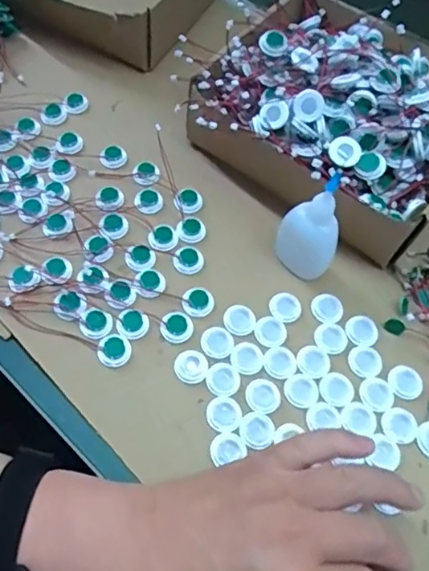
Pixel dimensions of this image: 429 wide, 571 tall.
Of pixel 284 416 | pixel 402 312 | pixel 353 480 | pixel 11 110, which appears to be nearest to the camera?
pixel 353 480

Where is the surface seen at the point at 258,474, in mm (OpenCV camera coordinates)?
(23, 103, 323)

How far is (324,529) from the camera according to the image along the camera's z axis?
0.302m

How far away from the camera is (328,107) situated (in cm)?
41.0

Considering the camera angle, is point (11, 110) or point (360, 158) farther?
point (11, 110)

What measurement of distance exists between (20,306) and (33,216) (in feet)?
0.266

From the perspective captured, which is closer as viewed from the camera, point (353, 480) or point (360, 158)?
point (353, 480)

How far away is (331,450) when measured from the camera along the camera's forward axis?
0.335 metres

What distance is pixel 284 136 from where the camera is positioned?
417mm

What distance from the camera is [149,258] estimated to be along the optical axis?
0.427 meters

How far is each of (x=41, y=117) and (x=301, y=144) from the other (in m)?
0.234

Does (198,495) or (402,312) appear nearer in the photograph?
(198,495)

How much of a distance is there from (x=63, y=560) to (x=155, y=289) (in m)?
0.185

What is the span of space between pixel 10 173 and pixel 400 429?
1.152 feet

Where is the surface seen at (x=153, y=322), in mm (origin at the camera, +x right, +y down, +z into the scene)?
(-45, 26, 405)

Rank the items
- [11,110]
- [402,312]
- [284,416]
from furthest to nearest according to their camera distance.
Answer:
[11,110], [402,312], [284,416]

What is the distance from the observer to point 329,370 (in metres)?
0.406

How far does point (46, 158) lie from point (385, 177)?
0.274m

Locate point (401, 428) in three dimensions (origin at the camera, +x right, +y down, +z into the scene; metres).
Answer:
(0.123, 0.093, 0.392)

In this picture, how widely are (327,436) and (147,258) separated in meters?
0.181

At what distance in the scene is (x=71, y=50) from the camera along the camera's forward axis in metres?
0.536

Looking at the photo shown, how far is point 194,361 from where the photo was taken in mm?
396

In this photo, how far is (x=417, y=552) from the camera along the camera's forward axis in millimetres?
363
